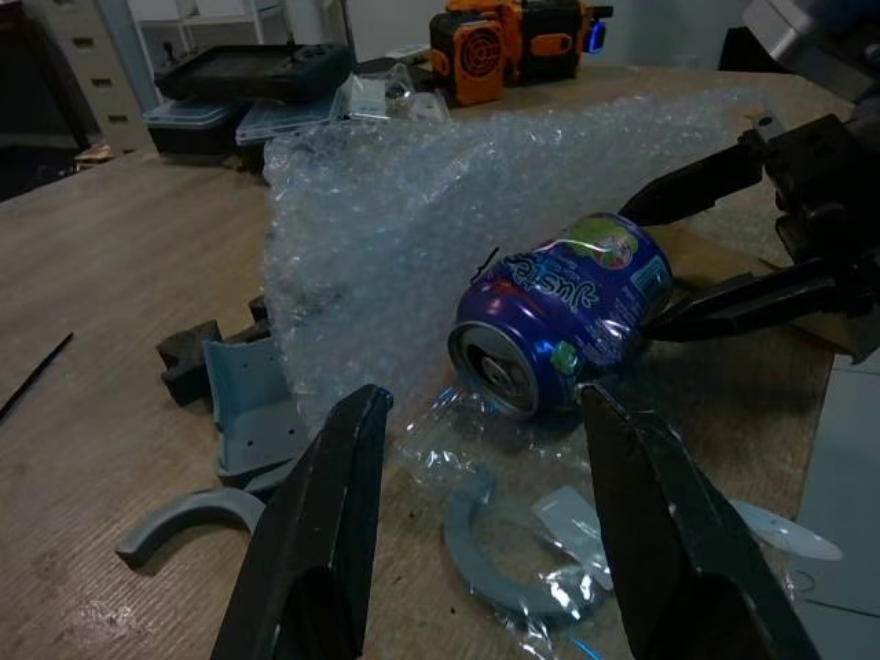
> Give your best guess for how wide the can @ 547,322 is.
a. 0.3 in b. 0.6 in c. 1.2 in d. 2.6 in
d
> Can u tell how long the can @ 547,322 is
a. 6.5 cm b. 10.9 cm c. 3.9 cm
b
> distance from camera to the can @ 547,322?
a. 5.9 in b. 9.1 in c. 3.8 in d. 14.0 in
b
